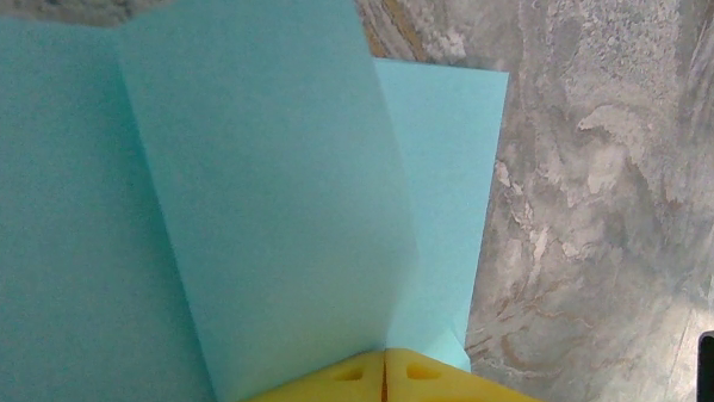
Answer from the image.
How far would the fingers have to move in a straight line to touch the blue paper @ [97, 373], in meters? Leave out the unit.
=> 0.052
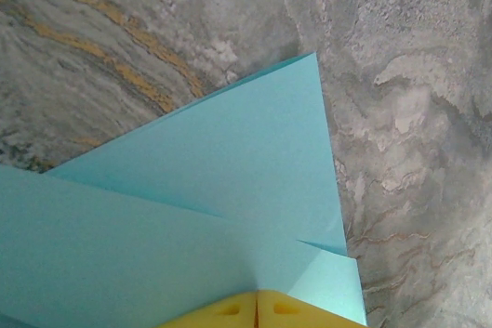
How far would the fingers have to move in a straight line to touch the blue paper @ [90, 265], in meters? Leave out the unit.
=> 0.046
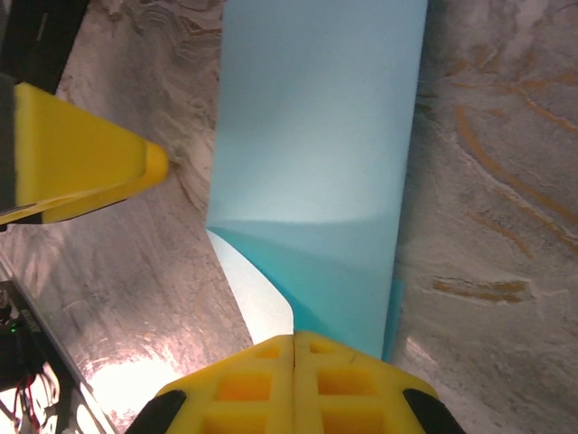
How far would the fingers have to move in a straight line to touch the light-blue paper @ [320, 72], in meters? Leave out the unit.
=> 0.092
